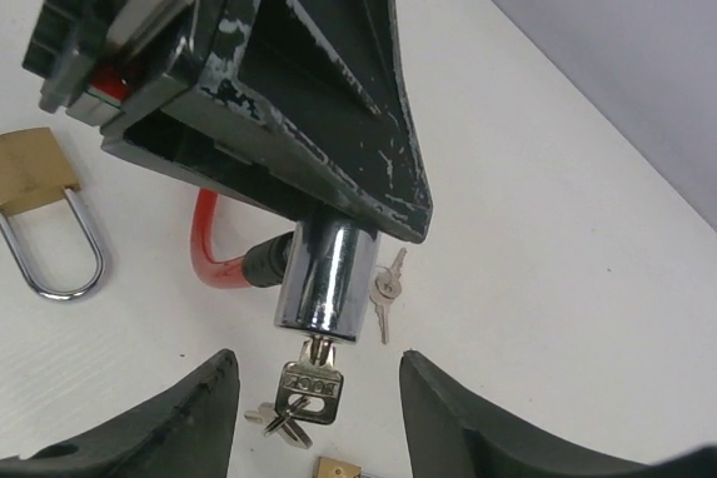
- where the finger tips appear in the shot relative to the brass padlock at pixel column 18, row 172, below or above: below
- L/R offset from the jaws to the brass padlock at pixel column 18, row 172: 180mm to the left
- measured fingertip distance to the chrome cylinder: 28mm
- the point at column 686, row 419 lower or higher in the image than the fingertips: lower
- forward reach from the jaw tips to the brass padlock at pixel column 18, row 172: 160mm
